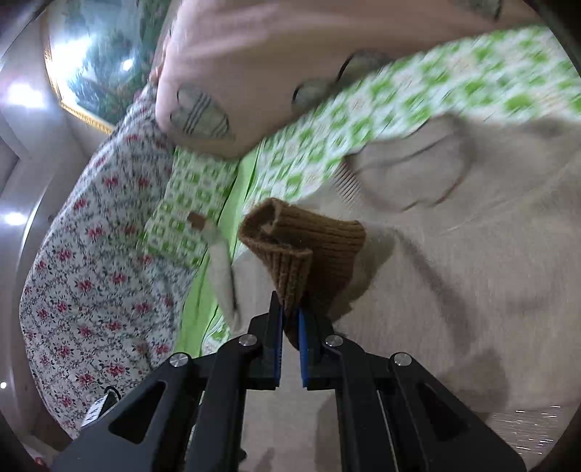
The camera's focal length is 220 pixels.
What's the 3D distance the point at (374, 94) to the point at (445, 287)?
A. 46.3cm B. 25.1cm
B
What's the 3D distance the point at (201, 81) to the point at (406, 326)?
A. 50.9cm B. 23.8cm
A
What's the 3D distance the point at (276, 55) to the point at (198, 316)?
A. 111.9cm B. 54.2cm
B
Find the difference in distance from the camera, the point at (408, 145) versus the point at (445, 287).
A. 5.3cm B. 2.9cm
A
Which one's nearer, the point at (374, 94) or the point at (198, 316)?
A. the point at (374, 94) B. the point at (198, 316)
A
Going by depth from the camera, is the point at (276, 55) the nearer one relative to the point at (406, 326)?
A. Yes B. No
B
